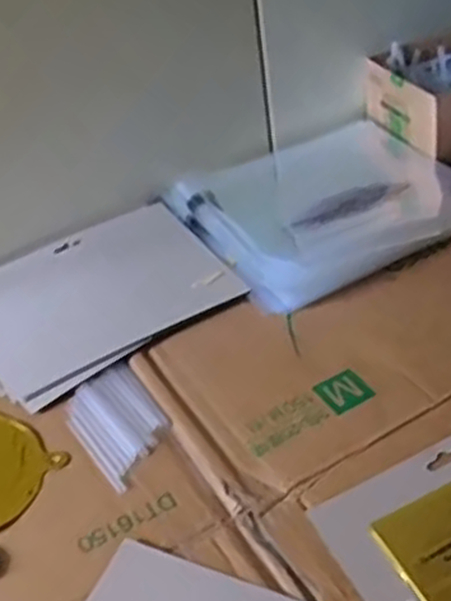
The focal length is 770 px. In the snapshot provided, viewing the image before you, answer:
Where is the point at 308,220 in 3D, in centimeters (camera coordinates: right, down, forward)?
(7.5, -6.9, 68.3)

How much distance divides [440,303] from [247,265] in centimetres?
16.1

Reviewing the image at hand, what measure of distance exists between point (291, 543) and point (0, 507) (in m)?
0.195

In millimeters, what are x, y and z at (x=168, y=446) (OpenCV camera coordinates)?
(-38, 101, 525)

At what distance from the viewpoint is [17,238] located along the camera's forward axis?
2.658ft

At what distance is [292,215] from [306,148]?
77mm

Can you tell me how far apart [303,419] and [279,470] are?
47mm

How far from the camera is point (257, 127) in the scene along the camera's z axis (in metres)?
0.795

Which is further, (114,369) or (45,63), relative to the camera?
(45,63)

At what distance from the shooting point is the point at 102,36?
751mm

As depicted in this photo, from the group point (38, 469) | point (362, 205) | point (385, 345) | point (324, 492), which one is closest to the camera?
point (324, 492)

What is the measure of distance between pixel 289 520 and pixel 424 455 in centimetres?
10.1

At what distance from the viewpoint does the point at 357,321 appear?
23.53 inches

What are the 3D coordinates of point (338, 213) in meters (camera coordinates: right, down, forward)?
(0.102, -0.077, 0.691)

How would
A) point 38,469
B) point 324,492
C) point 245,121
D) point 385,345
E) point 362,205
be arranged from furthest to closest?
point 245,121 → point 362,205 → point 385,345 → point 38,469 → point 324,492

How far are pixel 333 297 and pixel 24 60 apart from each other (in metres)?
0.370

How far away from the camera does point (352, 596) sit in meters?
0.422

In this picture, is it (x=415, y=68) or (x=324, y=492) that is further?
(x=415, y=68)

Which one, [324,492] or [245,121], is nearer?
[324,492]

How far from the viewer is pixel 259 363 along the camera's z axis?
1.897 ft

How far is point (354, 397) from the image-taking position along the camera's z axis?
1.753ft

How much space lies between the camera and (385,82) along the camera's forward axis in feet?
2.585

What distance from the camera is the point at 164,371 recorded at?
58.2 cm
